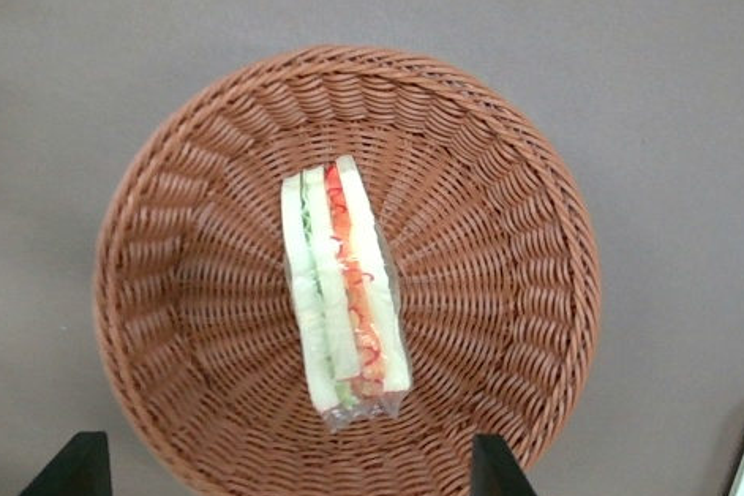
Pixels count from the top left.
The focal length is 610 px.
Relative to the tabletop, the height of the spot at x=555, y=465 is 0 centimeters.
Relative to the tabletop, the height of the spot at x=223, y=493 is 6 centimeters.
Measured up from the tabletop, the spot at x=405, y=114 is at 3 centimeters.
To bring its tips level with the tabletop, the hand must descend 25 centimeters.
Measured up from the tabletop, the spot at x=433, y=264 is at 2 centimeters.
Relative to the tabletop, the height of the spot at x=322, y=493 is 4 centimeters.
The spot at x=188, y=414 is 3 centimeters above the tabletop.
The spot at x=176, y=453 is 5 centimeters above the tabletop.
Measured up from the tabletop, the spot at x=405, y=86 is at 5 centimeters.
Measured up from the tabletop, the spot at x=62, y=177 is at 0 centimeters.
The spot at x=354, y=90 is 4 centimeters above the tabletop.
